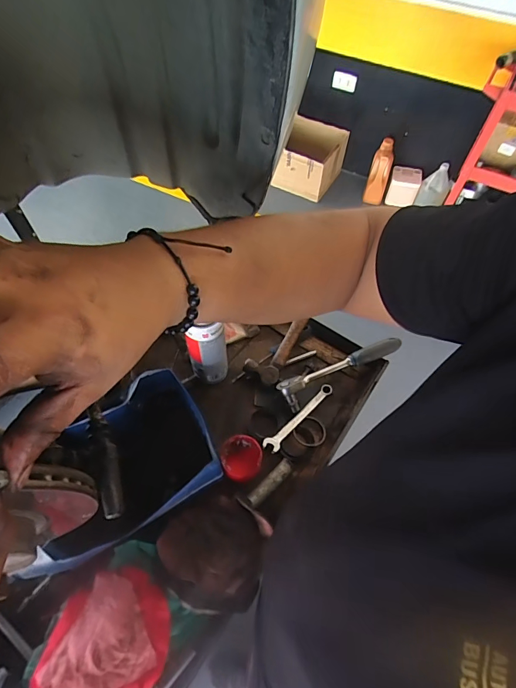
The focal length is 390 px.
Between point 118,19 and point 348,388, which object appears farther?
point 348,388

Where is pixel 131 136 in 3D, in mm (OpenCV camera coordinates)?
(-149, -245, 462)

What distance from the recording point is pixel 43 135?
1.514ft

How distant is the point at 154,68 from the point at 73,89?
4.54 inches

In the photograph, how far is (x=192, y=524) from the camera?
582mm

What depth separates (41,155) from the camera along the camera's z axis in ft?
1.561

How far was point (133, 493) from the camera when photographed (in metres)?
0.885

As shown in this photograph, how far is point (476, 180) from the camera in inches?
68.39

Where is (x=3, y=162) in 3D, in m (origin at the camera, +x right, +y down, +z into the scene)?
(-0.288, -0.205, 0.444)

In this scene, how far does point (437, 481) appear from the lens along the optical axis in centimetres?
25.0

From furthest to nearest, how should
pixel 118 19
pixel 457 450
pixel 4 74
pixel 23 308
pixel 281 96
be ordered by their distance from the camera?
1. pixel 4 74
2. pixel 118 19
3. pixel 281 96
4. pixel 457 450
5. pixel 23 308

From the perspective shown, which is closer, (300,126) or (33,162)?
(33,162)

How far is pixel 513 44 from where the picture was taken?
1443 mm

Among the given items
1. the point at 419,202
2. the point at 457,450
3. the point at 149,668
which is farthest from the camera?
the point at 419,202

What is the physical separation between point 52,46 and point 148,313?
0.363 m

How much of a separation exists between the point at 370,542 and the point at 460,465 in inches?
3.62

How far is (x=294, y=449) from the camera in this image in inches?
26.50

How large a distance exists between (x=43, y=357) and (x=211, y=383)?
1.934 ft

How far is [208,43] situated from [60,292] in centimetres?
28.4

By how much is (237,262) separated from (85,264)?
10.2cm

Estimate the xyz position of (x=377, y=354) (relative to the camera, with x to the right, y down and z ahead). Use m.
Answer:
(0.216, 0.020, 0.709)

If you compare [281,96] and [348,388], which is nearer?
[281,96]

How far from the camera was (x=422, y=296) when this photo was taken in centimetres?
31.2
